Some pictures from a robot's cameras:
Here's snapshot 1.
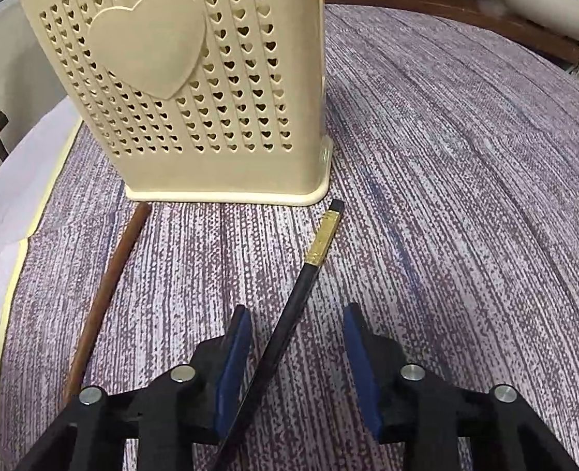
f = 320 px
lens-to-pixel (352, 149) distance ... 190 mm
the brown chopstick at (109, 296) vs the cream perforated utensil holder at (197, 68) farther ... The brown chopstick
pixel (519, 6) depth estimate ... 383 mm
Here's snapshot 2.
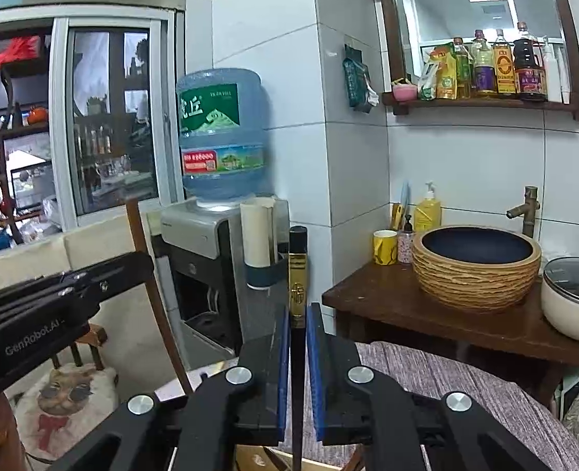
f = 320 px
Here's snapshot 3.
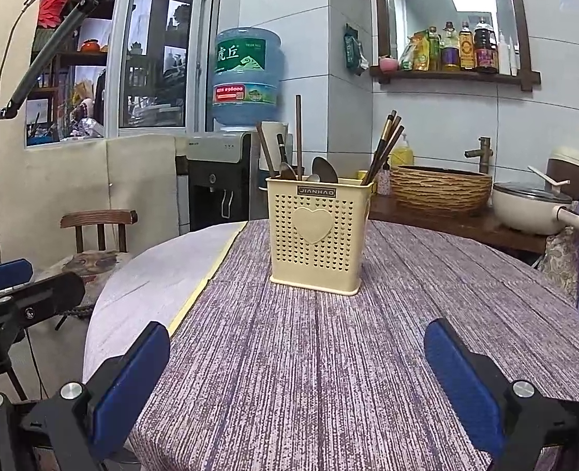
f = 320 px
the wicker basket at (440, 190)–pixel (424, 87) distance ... 608 mm
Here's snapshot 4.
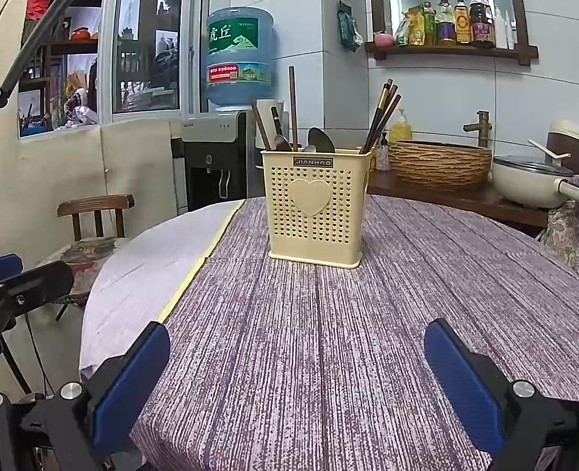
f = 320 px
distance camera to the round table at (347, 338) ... 281 mm
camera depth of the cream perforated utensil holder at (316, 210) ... 411 mm
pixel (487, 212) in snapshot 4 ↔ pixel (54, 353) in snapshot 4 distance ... 1340 mm
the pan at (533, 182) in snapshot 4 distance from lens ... 664 mm
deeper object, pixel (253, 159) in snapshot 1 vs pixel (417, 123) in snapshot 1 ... Pixel (417, 123) in snapshot 1
